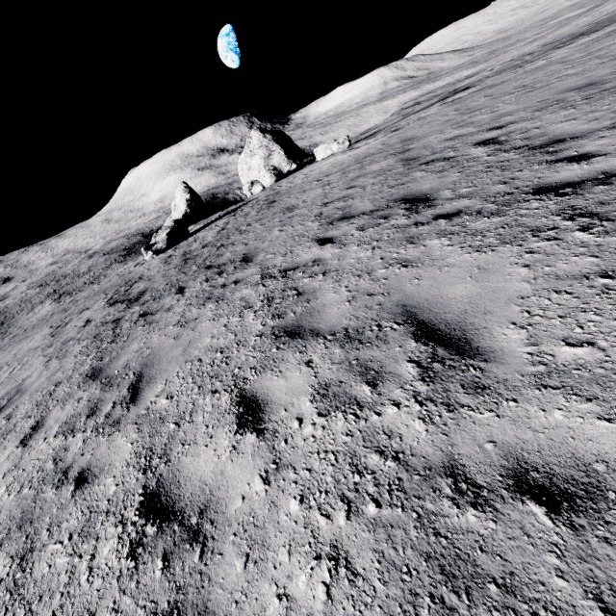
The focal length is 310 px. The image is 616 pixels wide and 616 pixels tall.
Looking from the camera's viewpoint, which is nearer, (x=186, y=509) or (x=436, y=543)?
(x=436, y=543)

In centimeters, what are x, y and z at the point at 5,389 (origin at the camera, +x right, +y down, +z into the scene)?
(-718, 193, 731)

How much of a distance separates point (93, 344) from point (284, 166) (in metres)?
29.1

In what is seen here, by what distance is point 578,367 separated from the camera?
206 centimetres

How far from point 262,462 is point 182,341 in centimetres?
322

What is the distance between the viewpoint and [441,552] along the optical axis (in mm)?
1592

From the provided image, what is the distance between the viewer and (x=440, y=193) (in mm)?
5754

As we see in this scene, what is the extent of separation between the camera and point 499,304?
281 centimetres

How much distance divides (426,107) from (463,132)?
53.4 ft

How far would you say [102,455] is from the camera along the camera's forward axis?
11.4ft

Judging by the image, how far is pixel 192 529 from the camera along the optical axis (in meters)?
2.28

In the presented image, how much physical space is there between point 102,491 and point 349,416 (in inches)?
101

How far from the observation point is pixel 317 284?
4.73 meters

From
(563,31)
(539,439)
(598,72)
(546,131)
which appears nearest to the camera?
(539,439)

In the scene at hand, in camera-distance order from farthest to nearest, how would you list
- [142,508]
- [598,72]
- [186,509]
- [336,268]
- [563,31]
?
1. [563,31]
2. [598,72]
3. [336,268]
4. [142,508]
5. [186,509]

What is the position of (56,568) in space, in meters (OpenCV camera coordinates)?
(-2.06, 2.13, 2.52)

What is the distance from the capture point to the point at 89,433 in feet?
13.1

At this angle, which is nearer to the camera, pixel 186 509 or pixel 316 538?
pixel 316 538

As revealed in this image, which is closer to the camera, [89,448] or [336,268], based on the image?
[89,448]

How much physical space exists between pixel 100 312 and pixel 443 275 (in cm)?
1075

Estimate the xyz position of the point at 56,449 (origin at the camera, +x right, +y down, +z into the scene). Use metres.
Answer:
(-3.28, 1.85, 4.01)

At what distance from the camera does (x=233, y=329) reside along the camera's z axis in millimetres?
4668

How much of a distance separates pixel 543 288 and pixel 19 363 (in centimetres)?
1252
